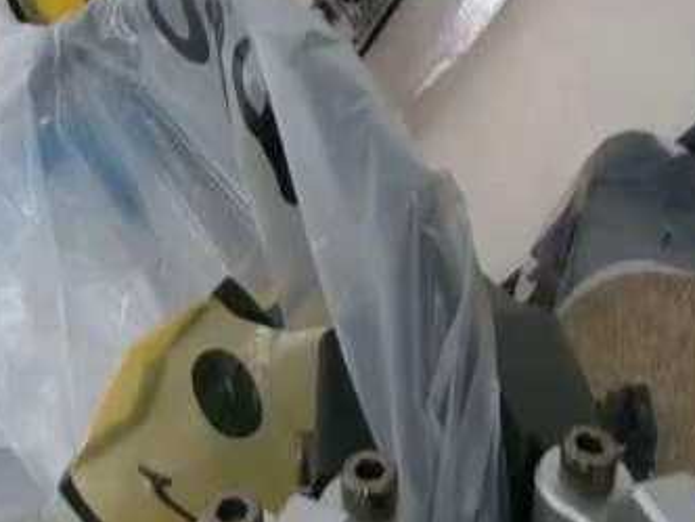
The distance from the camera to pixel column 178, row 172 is 155 millimeters.
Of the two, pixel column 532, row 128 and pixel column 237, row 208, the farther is pixel column 532, row 128.
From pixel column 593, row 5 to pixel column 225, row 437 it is 377 millimeters.
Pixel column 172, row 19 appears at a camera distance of 141 millimeters.
